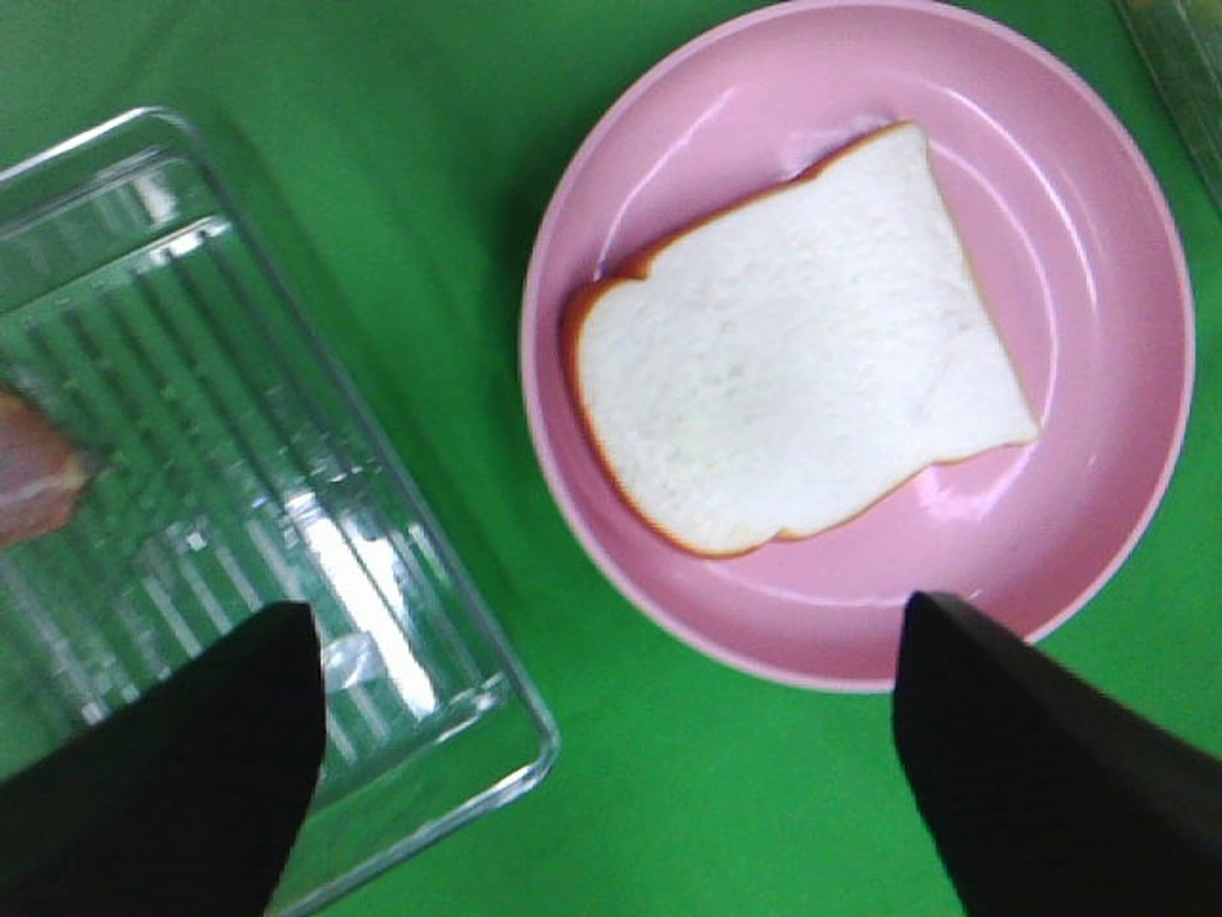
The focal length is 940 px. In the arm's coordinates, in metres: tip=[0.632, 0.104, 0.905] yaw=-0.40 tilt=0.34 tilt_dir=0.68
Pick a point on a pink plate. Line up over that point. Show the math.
Pink plate: at (1146, 249)
Spot straight below the gripper: (502, 482)
Gap right in the image ~ 0.199 m
Gap up in the image ~ 0.076 m
Image right, in the arm's axes = (cos(yaw), sin(yaw)) = (cos(-0.40), sin(-0.40)) = (0.921, -0.389)
Image up, in the arm's axes = (-sin(yaw), cos(yaw)) = (0.389, 0.921)
Move = gap right * image right + gap up * image up = 0.199 * (0.921, -0.389) + 0.076 * (0.389, 0.921) = (0.213, -0.007) m
Goal = tip + move = (0.632, 0.104) + (0.213, -0.007) = (0.845, 0.097) m
Length of the move = sqrt(0.213**2 + (-0.007)**2) = 0.213 m
Already lined up (within 0.02 m)? 0.213 >= 0.02, so no
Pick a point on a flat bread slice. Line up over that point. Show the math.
Flat bread slice: at (802, 342)
Spot straight below the gripper: (502, 482)
Gap right in the image ~ 0.086 m
Gap up in the image ~ 0.045 m
Image right, in the arm's axes = (cos(yaw), sin(yaw)) = (cos(-0.40), sin(-0.40)) = (0.921, -0.389)
Image up, in the arm's axes = (-sin(yaw), cos(yaw)) = (0.389, 0.921)
Move = gap right * image right + gap up * image up = 0.086 * (0.921, -0.389) + 0.045 * (0.389, 0.921) = (0.097, 0.008) m
Goal = tip + move = (0.632, 0.104) + (0.097, 0.008) = (0.729, 0.112) m
Length of the move = sqrt(0.097**2 + 0.008**2) = 0.097 m
Already lined up (within 0.02 m)? 0.097 >= 0.02, so no
